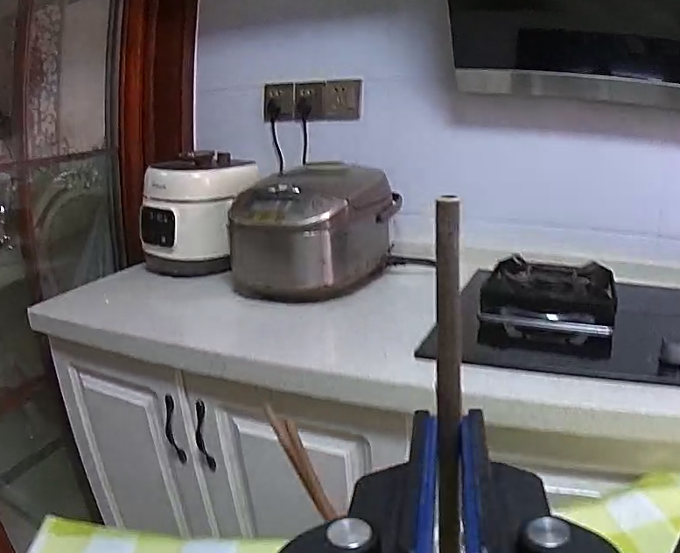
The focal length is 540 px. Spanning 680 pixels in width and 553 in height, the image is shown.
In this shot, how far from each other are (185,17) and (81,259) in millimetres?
677

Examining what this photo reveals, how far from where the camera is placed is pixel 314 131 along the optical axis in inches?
49.49

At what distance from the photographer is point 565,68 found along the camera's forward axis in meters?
0.889

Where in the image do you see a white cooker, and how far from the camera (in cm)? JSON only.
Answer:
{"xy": [185, 219], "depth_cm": 106.3}

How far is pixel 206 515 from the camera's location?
917 mm

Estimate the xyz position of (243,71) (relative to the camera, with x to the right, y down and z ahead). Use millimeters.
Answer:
(-261, -516, 1301)

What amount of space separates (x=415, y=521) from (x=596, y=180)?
109.6 cm

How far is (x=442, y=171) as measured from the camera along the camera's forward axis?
115.4 cm

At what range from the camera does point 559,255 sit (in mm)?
1089

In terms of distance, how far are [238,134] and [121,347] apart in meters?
0.696

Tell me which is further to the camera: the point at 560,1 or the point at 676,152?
the point at 676,152

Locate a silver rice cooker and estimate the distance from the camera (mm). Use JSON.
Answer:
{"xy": [312, 237], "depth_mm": 899}

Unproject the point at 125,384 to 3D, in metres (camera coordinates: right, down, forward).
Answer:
(-0.391, 0.185, 0.905)

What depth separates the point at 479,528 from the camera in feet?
0.251

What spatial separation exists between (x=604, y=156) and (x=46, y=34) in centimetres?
128.7

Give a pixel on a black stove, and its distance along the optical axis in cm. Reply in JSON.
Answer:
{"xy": [627, 350], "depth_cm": 67.3}

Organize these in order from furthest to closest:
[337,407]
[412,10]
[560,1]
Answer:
[412,10]
[560,1]
[337,407]

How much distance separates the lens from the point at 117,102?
4.240 ft

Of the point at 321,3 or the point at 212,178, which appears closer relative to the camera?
the point at 212,178

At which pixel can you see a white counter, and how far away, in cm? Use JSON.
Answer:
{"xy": [295, 333], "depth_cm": 80.7}

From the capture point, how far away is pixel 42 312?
0.942 m
